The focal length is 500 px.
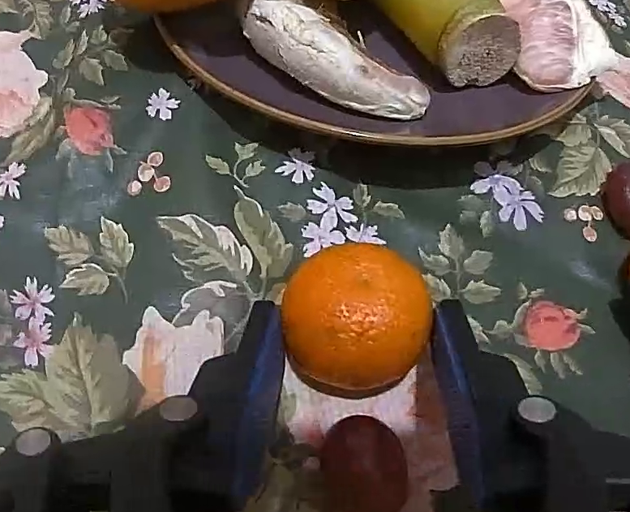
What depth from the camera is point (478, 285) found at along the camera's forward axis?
5.59 inches

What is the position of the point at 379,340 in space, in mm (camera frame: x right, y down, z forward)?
(14, 19, 109)

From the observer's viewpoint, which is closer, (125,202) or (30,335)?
(30,335)

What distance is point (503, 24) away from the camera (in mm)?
146

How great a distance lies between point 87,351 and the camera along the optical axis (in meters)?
0.123

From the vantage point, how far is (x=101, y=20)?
16.7cm

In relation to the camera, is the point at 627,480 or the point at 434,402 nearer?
the point at 627,480

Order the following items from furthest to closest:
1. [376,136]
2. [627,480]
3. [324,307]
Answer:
[376,136]
[324,307]
[627,480]

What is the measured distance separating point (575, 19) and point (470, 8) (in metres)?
0.054

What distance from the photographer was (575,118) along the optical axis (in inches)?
6.89

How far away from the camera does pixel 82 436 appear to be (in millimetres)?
113

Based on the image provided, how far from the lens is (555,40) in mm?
158

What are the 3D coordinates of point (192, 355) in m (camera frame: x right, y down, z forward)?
(-0.032, 0.027, 0.127)

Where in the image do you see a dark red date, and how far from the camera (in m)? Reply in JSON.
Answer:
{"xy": [364, 466], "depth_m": 0.104}

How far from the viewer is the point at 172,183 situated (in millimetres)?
146

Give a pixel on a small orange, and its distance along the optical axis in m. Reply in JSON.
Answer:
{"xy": [357, 316], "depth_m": 0.108}

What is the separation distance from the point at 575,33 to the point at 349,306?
0.140 metres

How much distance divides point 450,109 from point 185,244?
0.098 metres

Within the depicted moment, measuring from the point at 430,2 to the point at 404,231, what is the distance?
0.080 metres

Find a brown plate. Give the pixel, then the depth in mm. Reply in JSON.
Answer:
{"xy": [279, 109], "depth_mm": 142}
